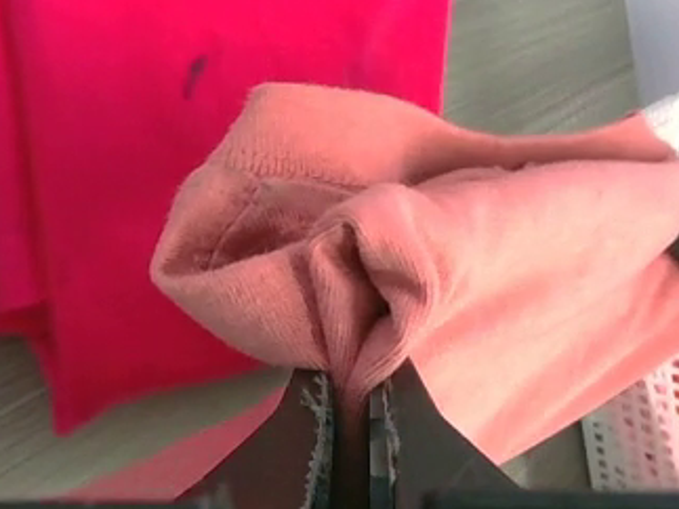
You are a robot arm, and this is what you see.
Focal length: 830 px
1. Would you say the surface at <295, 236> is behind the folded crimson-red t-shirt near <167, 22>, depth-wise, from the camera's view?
No
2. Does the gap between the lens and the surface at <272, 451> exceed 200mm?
No
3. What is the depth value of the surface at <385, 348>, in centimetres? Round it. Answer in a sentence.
The surface at <385, 348> appears at a camera distance of 12cm.
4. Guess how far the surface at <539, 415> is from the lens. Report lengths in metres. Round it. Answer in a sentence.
Seen from the camera, the surface at <539, 415> lies at a depth of 0.21m.
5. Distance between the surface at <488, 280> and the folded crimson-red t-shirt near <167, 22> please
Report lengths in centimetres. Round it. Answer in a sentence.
Measured in 3D, the distance from the surface at <488, 280> to the folded crimson-red t-shirt near <167, 22> is 19cm.
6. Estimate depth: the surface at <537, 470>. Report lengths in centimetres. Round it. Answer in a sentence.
The distance between the lens and the surface at <537, 470> is 53cm.
